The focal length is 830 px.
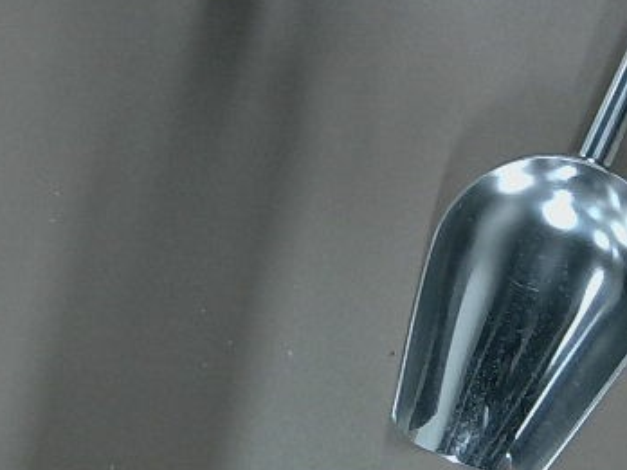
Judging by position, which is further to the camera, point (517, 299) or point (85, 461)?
point (85, 461)

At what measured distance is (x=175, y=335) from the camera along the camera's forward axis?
15.12 inches

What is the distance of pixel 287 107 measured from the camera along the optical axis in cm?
37.7

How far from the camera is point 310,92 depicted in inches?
14.81

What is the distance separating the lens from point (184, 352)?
0.38m

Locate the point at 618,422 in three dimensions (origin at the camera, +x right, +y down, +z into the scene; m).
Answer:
(0.139, 0.086, 0.371)

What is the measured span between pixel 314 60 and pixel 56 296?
15.5cm

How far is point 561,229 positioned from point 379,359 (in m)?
0.10

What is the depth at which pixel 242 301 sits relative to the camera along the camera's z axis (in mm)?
381

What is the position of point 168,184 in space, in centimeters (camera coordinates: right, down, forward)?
(-6.4, -2.3, 38.2)

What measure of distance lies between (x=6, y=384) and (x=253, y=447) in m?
0.11

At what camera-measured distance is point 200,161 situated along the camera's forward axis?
38.1cm

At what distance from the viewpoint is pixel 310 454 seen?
0.38m

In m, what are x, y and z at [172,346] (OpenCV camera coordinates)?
(-0.062, 0.050, 0.384)

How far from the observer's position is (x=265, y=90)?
14.87 inches

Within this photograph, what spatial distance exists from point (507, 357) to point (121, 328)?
171 mm

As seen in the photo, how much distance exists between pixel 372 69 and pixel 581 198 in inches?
4.39

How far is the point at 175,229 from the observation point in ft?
1.25

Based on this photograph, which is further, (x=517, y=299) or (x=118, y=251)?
(x=118, y=251)

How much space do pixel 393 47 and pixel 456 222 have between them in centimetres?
8.9

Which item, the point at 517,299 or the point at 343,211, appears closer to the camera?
the point at 517,299
